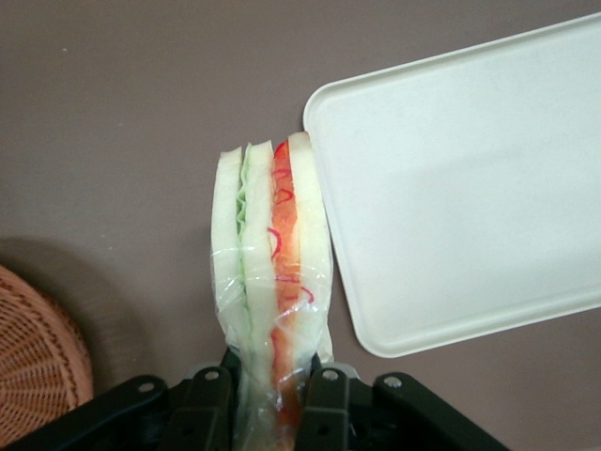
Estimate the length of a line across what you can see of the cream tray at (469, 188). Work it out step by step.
Real size ≈ 27.1 cm
Opposite edges: (448, 53), (516, 327)
Size in the image = √((516 − 448)² + (327 − 53)²) = 282 px
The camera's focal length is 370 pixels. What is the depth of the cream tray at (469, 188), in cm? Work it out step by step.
Depth = focal length × real size / size in the image = 370 × 27.1 / 282 = 35.6 cm
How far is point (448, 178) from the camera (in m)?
0.347
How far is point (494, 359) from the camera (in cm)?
35.7
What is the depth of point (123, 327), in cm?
36.1
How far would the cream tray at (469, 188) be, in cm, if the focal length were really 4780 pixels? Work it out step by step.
Depth = focal length × real size / size in the image = 4780 × 27.1 / 282 = 459.4 cm
